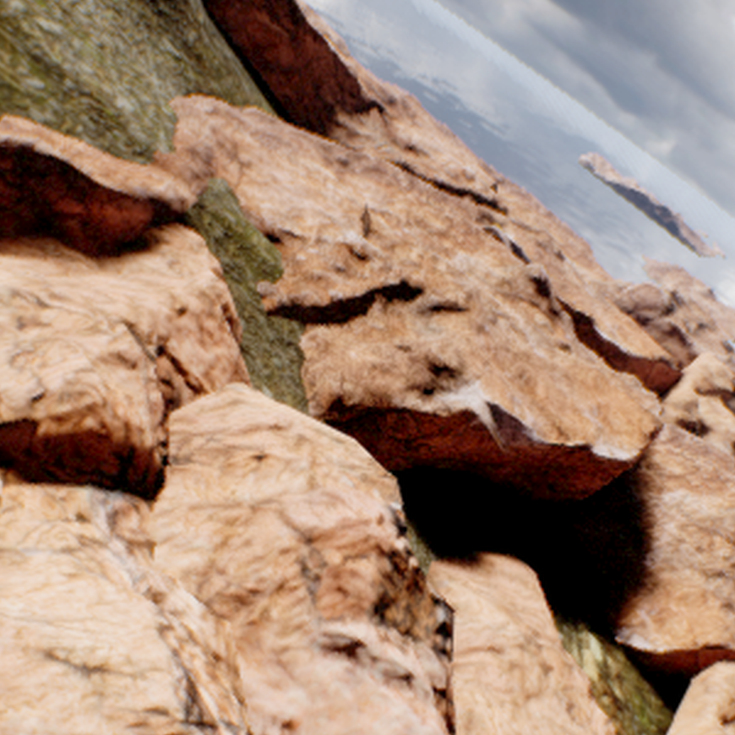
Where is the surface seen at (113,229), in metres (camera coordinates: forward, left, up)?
(34.28, 10.67, 5.59)

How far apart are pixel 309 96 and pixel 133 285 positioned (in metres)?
50.5

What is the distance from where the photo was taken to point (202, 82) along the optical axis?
2328 inches

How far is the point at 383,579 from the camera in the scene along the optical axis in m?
24.7

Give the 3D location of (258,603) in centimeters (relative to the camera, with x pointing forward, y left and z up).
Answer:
(2316, 331, -727)

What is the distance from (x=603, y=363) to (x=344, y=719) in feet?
192

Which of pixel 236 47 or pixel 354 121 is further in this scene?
pixel 354 121

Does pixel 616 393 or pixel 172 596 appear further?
pixel 616 393

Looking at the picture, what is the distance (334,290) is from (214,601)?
2640cm

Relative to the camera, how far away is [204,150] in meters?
48.5

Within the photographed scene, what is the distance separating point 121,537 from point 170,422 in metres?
6.81

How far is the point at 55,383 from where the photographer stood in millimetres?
22813

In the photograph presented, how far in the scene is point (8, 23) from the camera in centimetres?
4038

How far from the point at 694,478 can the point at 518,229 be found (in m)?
30.0

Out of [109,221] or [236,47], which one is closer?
[109,221]

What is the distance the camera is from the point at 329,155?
6615 cm

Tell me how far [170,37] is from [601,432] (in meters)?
40.7

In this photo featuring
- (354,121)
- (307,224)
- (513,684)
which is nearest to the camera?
(513,684)

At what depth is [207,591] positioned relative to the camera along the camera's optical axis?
74.1 feet

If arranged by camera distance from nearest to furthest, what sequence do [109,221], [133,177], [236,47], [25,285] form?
[25,285], [109,221], [133,177], [236,47]

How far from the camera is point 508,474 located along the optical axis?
1962 inches

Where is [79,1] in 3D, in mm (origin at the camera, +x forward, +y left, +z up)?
(50505, 17172, 21441)

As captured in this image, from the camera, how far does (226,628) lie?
22.1 meters
